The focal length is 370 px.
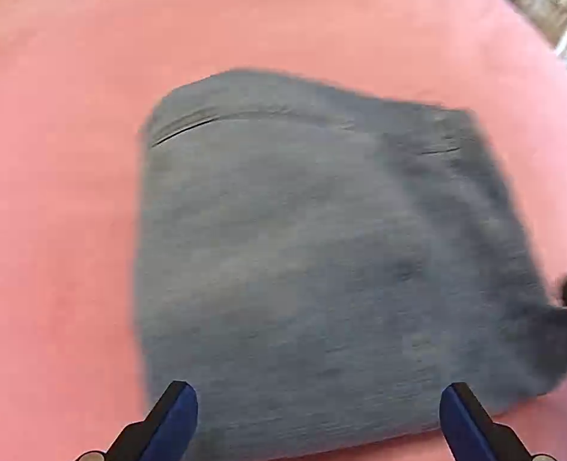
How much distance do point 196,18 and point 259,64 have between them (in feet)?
0.470

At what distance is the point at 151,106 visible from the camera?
0.994ft

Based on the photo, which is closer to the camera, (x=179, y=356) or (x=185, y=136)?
(x=179, y=356)

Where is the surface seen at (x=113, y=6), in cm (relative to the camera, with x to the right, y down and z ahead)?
(-25.7, -34.5, 43.4)

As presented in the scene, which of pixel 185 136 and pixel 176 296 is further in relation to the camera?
pixel 185 136

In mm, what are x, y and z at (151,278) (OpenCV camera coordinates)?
(-78, 26, 204)

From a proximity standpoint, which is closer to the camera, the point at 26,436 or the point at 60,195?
the point at 26,436

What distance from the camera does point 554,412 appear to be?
185mm

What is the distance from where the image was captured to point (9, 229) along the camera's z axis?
24.4 centimetres

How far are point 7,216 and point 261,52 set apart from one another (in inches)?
11.09

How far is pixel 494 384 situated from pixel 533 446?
0.193 feet

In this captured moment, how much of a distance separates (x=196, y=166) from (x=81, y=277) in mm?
111

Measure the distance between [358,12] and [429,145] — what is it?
25.1 centimetres

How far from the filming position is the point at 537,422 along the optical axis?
0.182 meters

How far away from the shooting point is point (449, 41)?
39.3 centimetres

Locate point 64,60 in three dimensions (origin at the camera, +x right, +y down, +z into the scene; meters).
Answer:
(-0.270, -0.220, 0.360)

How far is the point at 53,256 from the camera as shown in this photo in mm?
235

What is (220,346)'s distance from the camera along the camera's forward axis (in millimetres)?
183

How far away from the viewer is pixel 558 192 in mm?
281

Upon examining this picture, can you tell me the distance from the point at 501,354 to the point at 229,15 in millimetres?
447

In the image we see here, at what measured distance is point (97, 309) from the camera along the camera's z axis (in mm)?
219
